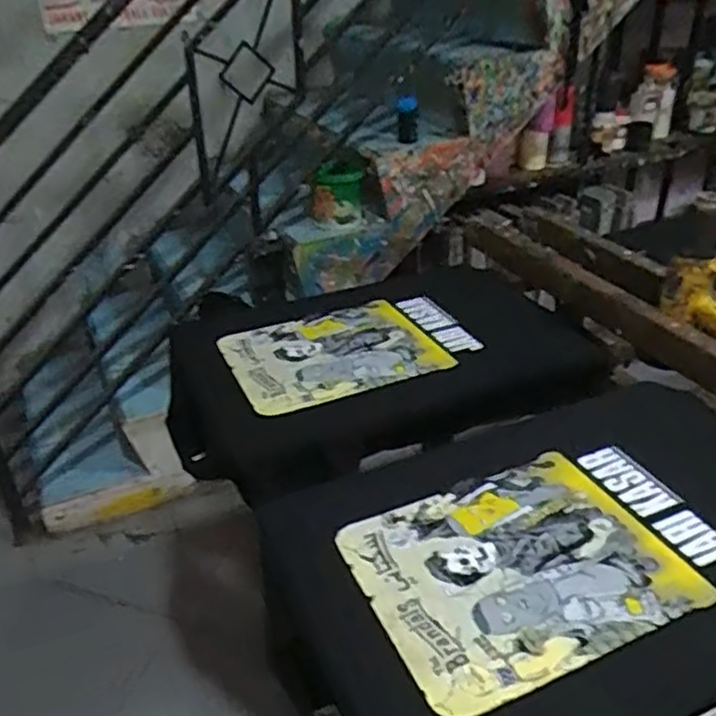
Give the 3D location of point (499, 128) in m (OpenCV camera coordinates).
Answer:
(0.405, -0.657, 1.994)

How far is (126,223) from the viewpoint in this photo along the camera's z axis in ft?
7.577

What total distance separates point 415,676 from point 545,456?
345 mm

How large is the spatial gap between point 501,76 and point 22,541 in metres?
1.821

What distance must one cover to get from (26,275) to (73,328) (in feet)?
2.456

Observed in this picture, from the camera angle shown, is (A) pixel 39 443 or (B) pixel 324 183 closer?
(B) pixel 324 183

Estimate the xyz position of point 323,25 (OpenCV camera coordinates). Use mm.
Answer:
(-91, -887, 1858)

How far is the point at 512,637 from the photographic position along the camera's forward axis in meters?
0.652

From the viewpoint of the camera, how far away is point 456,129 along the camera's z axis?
6.479 ft

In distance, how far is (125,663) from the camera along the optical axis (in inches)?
67.68

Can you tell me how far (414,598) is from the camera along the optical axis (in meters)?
0.694

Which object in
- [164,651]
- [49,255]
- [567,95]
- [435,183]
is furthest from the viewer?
[567,95]

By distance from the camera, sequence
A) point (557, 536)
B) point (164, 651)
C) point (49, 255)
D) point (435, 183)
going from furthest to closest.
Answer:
point (435, 183), point (164, 651), point (49, 255), point (557, 536)

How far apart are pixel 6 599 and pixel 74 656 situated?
0.246m

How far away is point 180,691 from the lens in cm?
167.5

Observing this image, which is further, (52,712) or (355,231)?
(355,231)

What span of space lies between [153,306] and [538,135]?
1327mm

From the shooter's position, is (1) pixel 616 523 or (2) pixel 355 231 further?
(2) pixel 355 231

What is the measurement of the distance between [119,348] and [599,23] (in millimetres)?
1681

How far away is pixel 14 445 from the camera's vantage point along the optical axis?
203.2 centimetres

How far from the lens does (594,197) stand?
2.384 meters

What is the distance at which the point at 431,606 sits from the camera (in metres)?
0.686

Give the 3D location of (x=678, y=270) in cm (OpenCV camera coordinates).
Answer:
(50.3, -13.8, 109.2)
